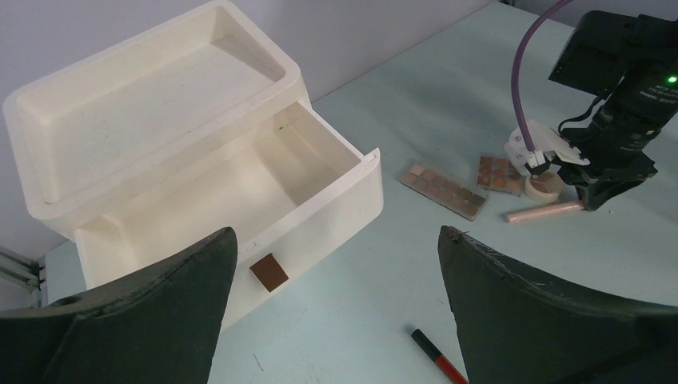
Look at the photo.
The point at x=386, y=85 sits 71 centimeters from the camera.
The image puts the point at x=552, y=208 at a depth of 47 centimeters.
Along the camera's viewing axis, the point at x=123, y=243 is 36 centimeters out.
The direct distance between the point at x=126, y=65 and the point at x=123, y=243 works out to 21 centimeters.
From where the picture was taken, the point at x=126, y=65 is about 40 centimeters away.
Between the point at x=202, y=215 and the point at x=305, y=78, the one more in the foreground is the point at x=202, y=215.
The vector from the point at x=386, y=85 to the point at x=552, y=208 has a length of 39 centimeters.
